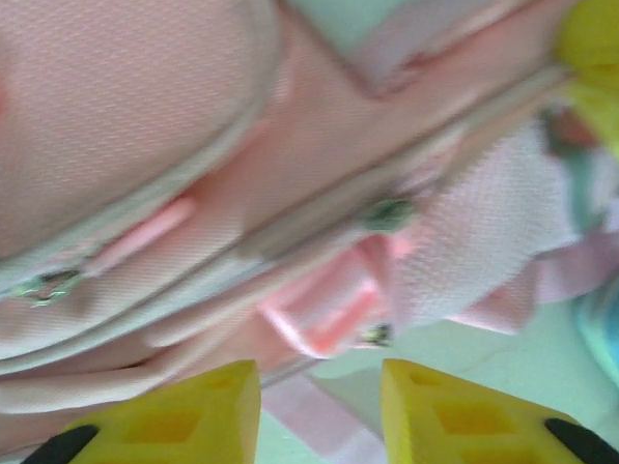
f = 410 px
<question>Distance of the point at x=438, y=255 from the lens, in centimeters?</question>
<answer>13.3cm</answer>
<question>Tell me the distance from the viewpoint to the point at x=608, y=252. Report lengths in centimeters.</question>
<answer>24.2cm</answer>
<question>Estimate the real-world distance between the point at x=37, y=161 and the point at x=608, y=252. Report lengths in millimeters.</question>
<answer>287mm</answer>
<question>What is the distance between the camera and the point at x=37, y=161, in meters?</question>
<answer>0.098m</answer>
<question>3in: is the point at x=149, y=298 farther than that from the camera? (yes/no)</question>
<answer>yes</answer>
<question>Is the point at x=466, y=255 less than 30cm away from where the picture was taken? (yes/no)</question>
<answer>yes</answer>
